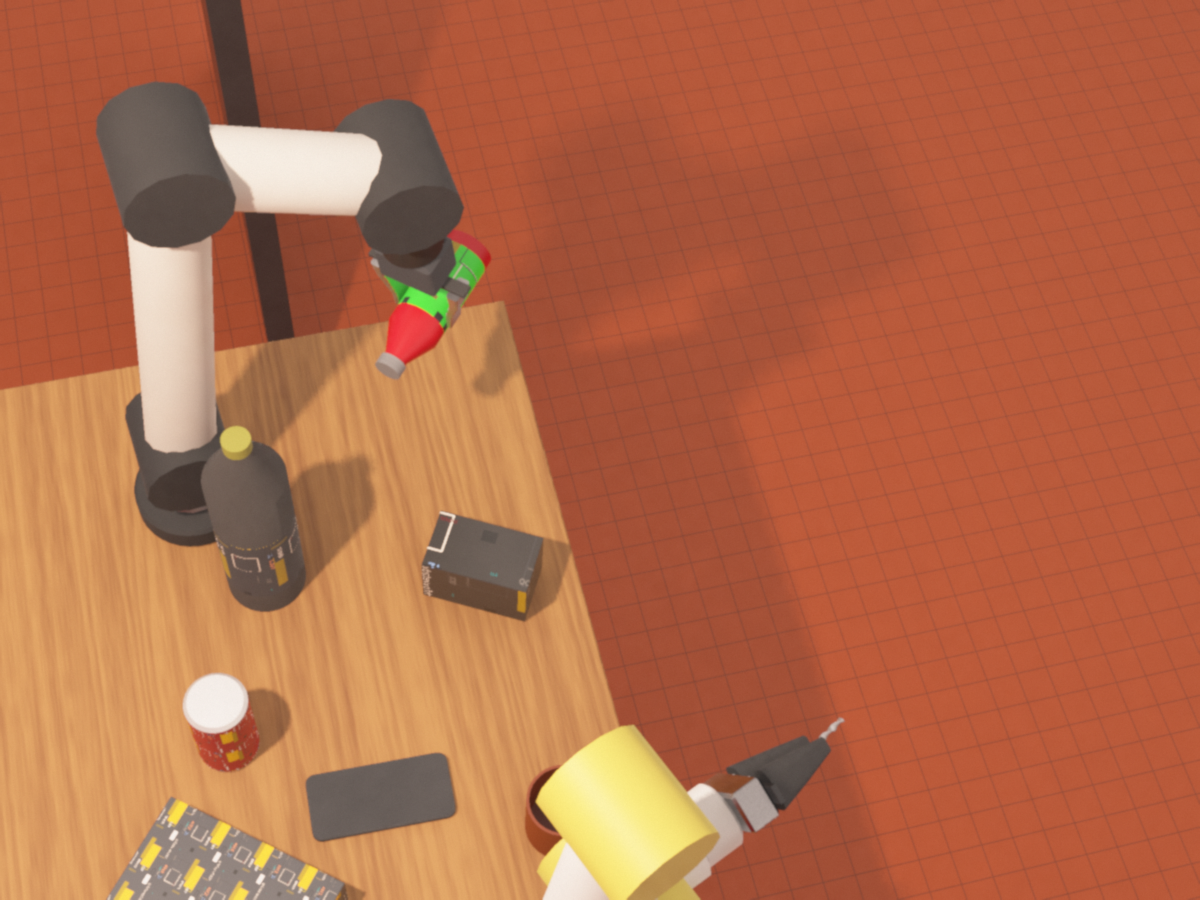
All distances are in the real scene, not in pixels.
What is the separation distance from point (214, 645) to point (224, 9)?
83.2 cm

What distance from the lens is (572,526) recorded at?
3177 mm

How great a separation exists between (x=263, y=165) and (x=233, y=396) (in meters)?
0.611

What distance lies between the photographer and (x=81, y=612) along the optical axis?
2.099 m

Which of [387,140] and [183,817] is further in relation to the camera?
[183,817]

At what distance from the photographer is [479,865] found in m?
1.979

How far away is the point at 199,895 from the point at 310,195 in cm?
71.7

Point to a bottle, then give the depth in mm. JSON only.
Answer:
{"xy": [428, 311], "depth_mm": 1986}

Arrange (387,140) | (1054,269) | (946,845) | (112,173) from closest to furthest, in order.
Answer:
1. (112,173)
2. (387,140)
3. (946,845)
4. (1054,269)

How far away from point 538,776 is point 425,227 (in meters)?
0.584

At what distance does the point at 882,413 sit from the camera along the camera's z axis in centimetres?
332.2

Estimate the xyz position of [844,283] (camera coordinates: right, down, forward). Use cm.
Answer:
(45.1, -30.7, 345.9)

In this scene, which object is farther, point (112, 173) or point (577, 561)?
point (577, 561)

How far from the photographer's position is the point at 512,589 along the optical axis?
6.750 ft

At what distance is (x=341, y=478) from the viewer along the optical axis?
2.202 m

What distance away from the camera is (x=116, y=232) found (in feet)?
11.252

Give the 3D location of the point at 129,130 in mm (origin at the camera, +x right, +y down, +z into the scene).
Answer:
(-412, -279, 1640)

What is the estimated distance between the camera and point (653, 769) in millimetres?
1415

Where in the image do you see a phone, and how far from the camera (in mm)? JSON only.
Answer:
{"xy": [380, 796], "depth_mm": 2002}
